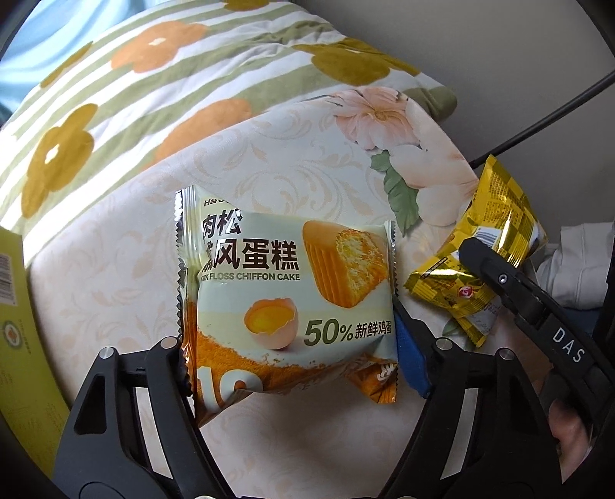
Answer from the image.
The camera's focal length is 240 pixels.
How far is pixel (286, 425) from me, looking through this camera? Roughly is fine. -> ~5 inches
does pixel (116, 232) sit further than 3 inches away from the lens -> yes
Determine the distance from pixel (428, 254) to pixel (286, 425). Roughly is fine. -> ~6 inches
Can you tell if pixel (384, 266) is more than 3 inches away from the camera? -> yes
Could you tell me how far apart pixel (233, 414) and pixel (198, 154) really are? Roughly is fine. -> ~7 inches
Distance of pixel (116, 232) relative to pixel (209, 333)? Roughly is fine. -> ~5 inches
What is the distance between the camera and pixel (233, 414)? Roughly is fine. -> ~5 inches
